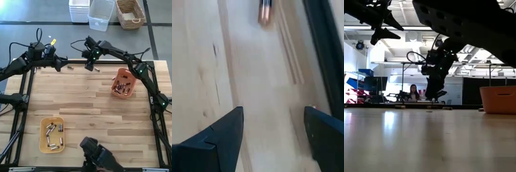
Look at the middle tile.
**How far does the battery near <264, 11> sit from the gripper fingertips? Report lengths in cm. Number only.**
11.3

